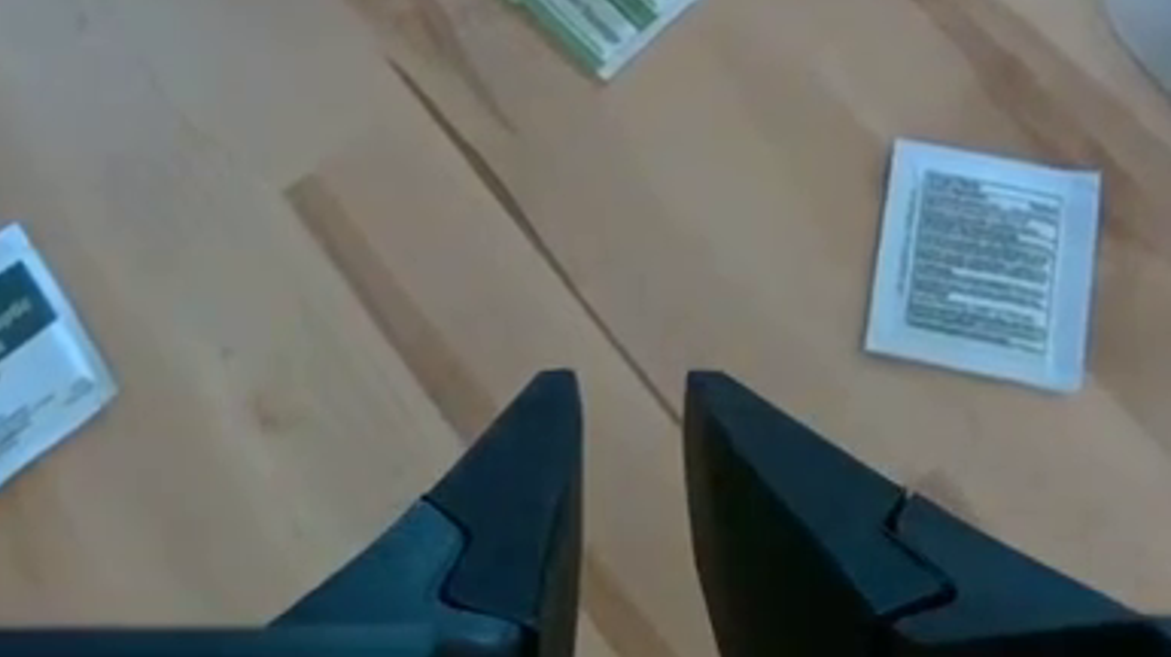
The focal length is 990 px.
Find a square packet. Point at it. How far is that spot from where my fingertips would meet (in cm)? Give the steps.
Where the fingertips would meet: pixel (652, 423), depth: about 10.9 cm
Square packet: pixel (983, 266), depth: about 24.3 cm
Forward = object depth - fingertip depth = 24.3 - 10.9 = 13.4 cm
Right of the fingertips: about 9.5 cm
Down from the fingertips: about -1.6 cm
Distance = sqrt(forward^2 + right^2 + down^2) = sqrt(13.4^2 + 9.5^2 + (-1.6)^2) = 16.5 cm
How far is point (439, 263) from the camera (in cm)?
25.1
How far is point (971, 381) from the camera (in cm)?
23.8
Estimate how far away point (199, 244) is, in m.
0.254
